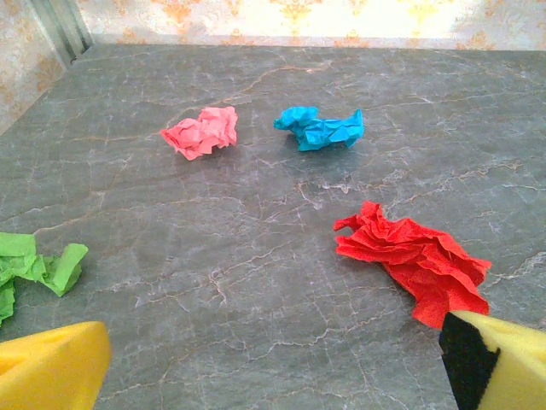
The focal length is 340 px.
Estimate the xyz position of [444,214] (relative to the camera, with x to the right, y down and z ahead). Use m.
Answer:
(0.114, 0.006, 0.217)

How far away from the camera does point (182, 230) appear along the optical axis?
218 mm

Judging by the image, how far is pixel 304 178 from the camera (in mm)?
244

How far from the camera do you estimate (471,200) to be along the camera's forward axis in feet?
0.73

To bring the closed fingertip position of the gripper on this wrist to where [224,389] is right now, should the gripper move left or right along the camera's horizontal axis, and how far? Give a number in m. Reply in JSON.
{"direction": "left", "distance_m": 0.022}

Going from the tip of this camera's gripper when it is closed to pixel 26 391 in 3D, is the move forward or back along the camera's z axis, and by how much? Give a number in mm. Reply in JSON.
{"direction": "back", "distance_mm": 23}

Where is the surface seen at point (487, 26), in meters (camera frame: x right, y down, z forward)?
(0.245, -0.201, 0.373)

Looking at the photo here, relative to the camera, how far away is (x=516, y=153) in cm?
25.1

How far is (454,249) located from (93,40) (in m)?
0.49

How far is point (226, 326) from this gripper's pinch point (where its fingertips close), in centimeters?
9.0

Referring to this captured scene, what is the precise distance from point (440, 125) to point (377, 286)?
16.4 centimetres

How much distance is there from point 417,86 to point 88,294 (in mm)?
319

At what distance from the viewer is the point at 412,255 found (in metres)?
0.18

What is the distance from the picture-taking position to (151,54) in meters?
0.38

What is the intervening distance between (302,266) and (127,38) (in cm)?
40.3

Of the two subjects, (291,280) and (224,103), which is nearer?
(291,280)

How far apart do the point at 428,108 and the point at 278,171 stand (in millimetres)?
152

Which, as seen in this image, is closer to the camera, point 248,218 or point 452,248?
point 452,248

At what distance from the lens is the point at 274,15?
0.39 m

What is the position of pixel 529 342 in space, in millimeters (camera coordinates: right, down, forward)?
(54, 28, 69)

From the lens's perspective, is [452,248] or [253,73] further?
[253,73]

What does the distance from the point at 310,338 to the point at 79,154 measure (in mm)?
232

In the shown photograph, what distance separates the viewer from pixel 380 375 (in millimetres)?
158

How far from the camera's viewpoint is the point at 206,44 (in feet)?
1.28

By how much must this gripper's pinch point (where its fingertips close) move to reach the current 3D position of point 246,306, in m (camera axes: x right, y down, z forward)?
(-0.014, 0.020, 0.089)

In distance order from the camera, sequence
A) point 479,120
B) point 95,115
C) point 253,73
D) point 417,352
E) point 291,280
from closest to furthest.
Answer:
point 417,352 → point 291,280 → point 479,120 → point 95,115 → point 253,73

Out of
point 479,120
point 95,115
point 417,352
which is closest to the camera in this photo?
point 417,352
